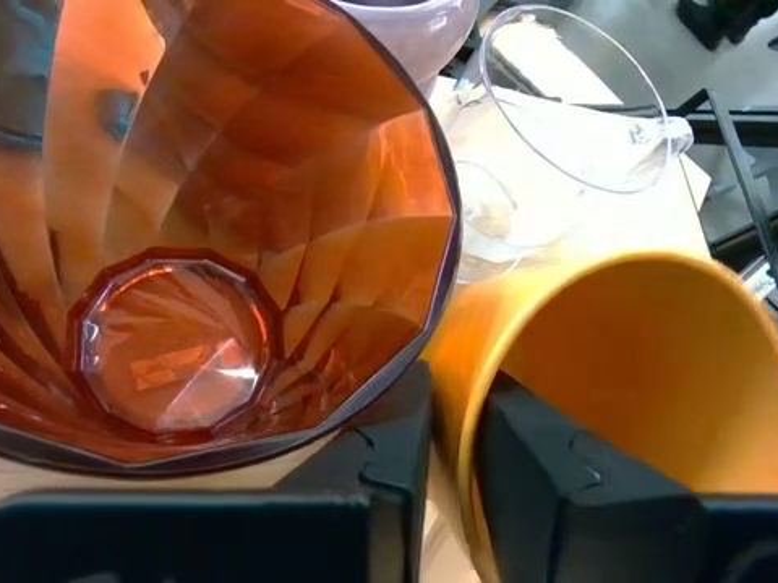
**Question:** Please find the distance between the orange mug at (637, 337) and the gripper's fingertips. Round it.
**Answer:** 5 centimetres

